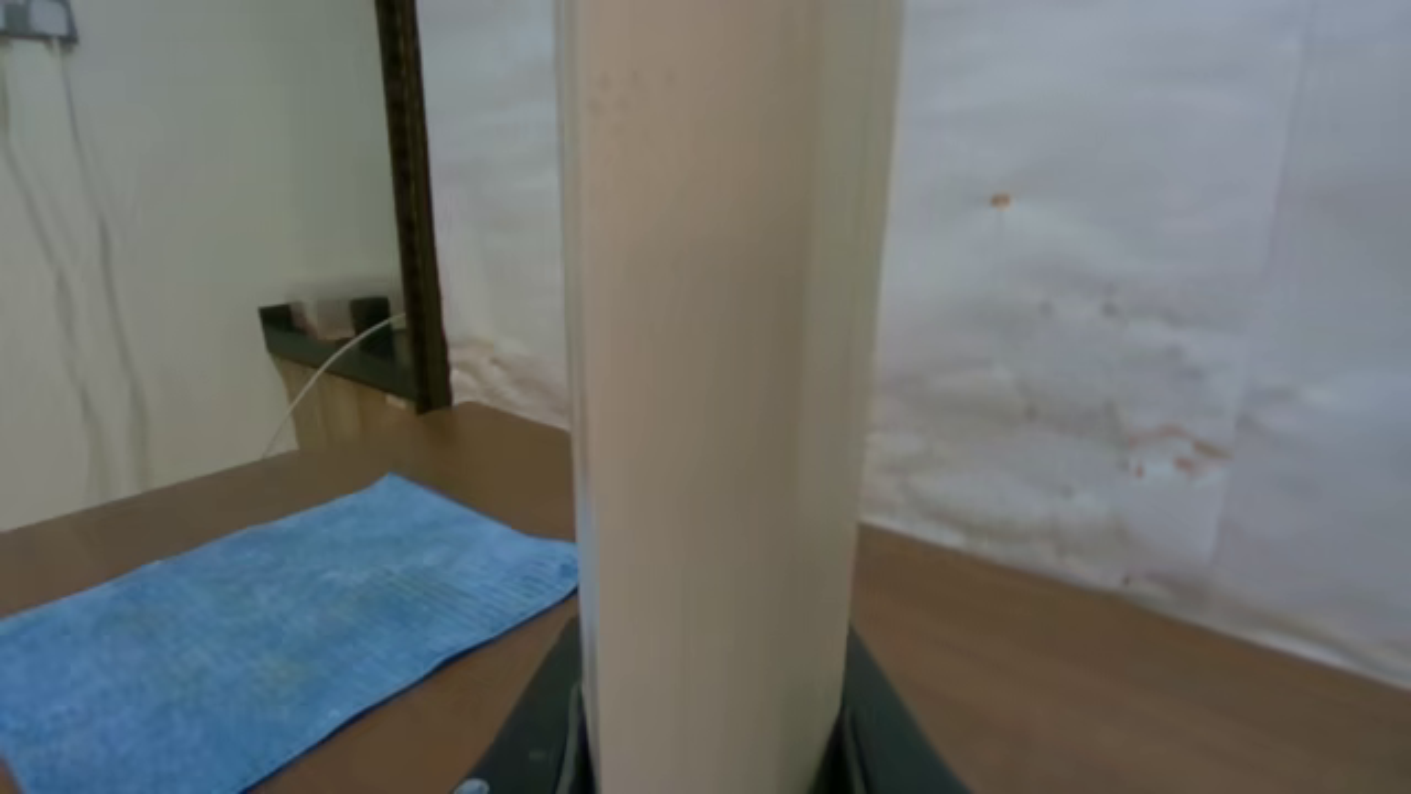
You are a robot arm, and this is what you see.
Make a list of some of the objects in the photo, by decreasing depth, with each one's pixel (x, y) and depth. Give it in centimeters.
dark framed mirror: [373, 347], 120.9 cm
blue cloth: [210, 669], 43.4 cm

